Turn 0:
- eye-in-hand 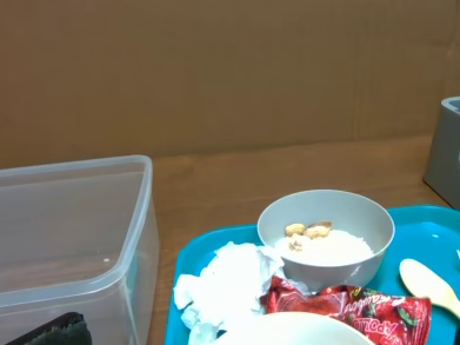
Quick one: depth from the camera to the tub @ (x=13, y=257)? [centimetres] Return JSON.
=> {"answer_cm": 37.9}
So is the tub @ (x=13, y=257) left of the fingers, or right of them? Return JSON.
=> {"answer": "left"}
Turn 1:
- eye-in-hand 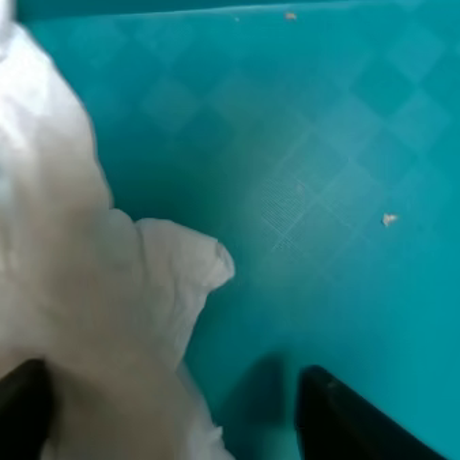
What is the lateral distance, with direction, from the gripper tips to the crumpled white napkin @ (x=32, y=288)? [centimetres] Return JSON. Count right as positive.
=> {"right_cm": -3.0}
